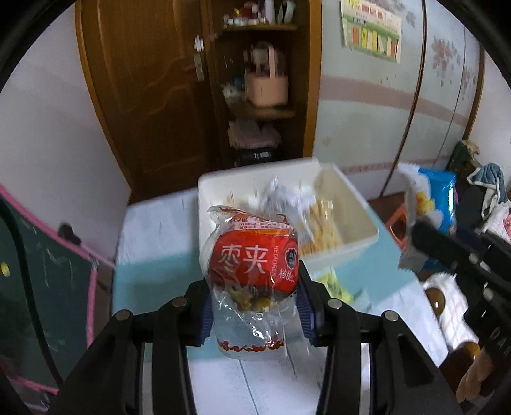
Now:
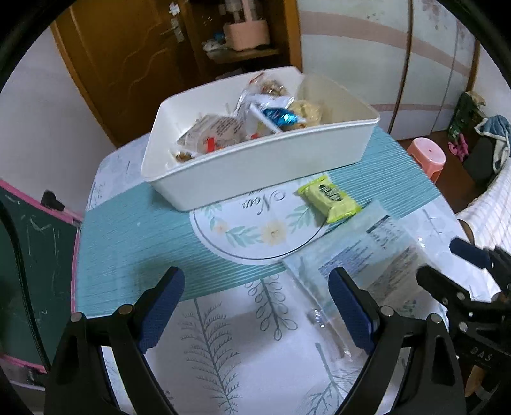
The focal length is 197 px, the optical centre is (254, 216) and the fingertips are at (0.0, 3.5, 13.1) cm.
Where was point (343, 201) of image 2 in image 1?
[343, 296]
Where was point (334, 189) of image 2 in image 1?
[337, 285]
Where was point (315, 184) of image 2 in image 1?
[324, 279]
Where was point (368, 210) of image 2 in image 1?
[358, 300]
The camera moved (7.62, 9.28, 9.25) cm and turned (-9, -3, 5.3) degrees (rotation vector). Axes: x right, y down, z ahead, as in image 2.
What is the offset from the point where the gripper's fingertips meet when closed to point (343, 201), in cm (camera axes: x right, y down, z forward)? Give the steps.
Same point in image 1: (343, 296)
Lens distortion: too large to triangulate
Estimated depth ≈ 20.8 cm
Right of the camera ≈ 10.3 cm
Down from the camera ≈ -1.7 cm
From the fingertips = (right, down, depth) − fingertips = (10.3, -1.7, 20.8) − (0.0, 3.5, 13.1) = (10.3, -5.2, 7.7) cm
Between the fingers? no
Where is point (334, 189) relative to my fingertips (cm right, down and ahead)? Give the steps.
Same point in image 1: (337, 285)
Lens distortion: too large to triangulate
Estimated depth ≈ 22.7 cm
Right of the camera ≈ 10.0 cm
Down from the camera ≈ -3.4 cm
From the fingertips = (right, down, depth) − fingertips = (10.0, -3.4, 22.7) − (0.0, 3.5, 13.1) = (10.0, -6.9, 9.6) cm
Between the fingers? no
